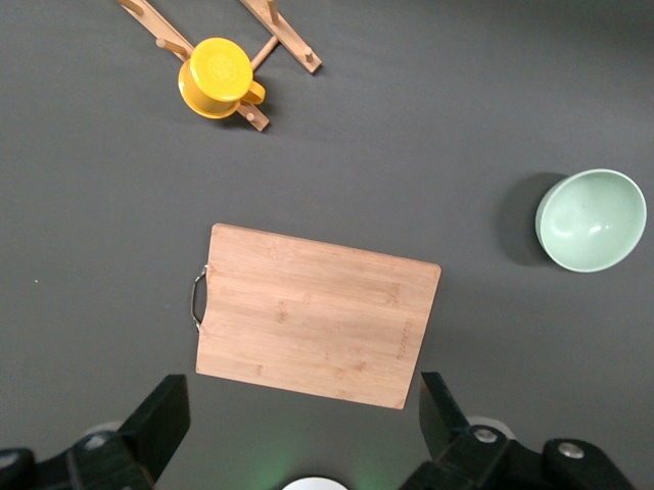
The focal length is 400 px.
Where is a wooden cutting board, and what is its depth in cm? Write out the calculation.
Location: (310, 316)
Opposite edges: (207, 298), (422, 338)
Size in the image = √((422 - 207)² + (338 - 298)²) = 219 px
Actual size ≈ 32.5 cm
Depth = focal length · actual size / size in the image = 400 · 32.5 / 219 = 59.4 cm
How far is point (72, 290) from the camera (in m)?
0.594
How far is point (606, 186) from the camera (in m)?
0.525
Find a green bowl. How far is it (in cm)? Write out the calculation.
Location: (591, 216)
Opposite edges: (570, 177), (614, 263)
Size in the image = √((614 - 570)² + (263 - 177)²) = 97 px
Actual size ≈ 12.9 cm
Depth = focal length · actual size / size in the image = 400 · 12.9 / 97 = 53.2 cm
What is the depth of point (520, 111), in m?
0.527
